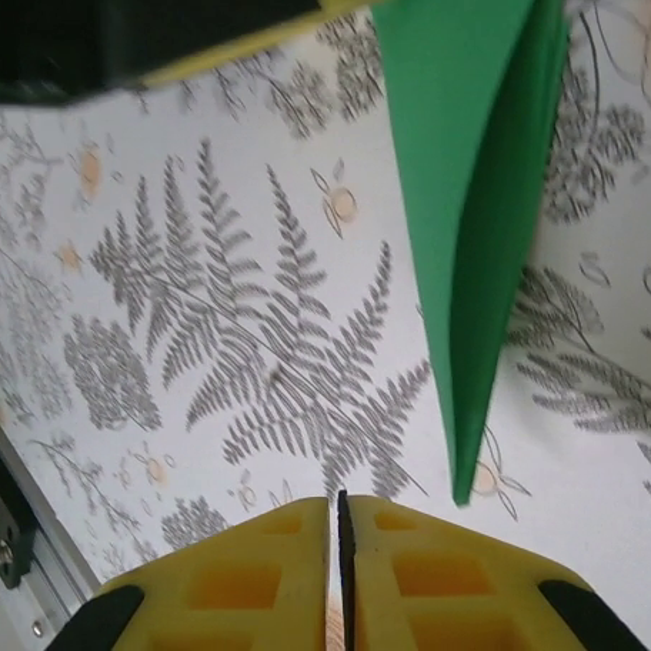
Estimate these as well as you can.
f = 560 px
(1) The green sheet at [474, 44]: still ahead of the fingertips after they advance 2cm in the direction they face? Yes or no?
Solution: yes
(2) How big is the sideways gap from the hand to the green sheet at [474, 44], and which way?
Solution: 27mm right
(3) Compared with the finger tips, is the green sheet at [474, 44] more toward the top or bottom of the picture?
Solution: top
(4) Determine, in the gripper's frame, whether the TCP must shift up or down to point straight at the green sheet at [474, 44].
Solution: up
